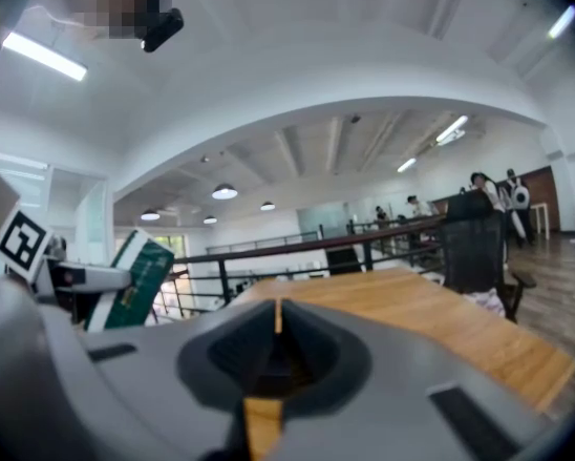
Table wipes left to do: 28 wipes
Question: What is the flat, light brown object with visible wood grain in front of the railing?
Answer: It is a wooden table top.

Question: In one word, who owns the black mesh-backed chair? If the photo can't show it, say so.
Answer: Unknown

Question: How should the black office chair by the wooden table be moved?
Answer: Roll or push it gently

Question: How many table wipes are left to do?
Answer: There are 28 wipes left to do.

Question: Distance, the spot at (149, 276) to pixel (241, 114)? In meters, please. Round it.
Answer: approximately 1.7 m

